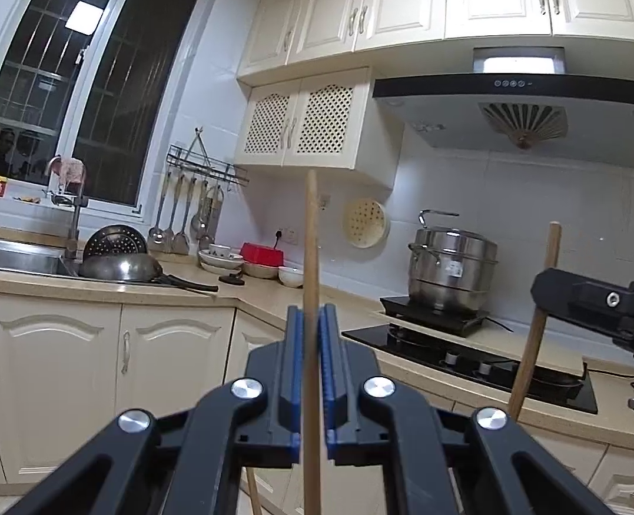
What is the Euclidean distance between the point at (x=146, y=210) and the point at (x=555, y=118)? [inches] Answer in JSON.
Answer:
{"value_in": 66.4}
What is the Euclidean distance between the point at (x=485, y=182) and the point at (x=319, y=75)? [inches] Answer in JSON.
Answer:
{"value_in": 33.6}
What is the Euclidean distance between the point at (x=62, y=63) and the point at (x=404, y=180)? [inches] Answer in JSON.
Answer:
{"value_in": 63.0}
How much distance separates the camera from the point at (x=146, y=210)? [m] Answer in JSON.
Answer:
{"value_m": 1.547}
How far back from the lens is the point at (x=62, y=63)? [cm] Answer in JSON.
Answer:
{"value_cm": 109.1}
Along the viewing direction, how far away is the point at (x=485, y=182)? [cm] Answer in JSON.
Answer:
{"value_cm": 130.0}
